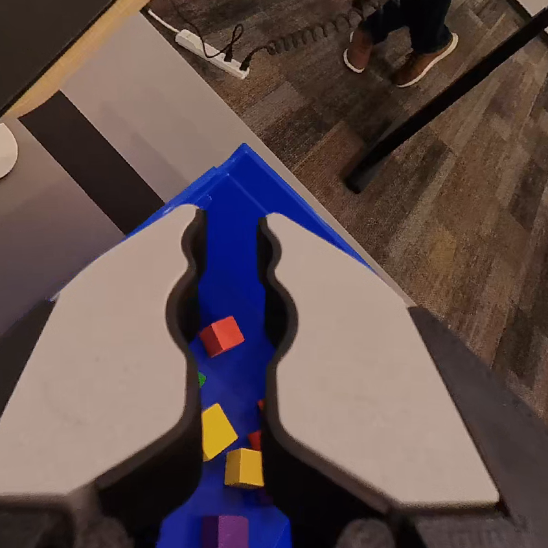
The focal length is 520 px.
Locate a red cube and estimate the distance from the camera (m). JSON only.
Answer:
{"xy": [221, 335], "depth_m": 0.358}

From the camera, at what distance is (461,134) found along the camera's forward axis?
2.589 m

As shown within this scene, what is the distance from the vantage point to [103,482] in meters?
0.065

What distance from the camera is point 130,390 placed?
0.077 metres

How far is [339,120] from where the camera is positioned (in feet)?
6.770

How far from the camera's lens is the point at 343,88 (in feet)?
7.142

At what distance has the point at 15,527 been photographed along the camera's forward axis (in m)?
0.060

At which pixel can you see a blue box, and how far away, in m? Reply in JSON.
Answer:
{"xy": [236, 184], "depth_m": 0.349}

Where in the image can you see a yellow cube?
[216, 429]

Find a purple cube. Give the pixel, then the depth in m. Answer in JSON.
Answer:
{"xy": [223, 534], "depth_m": 0.308}
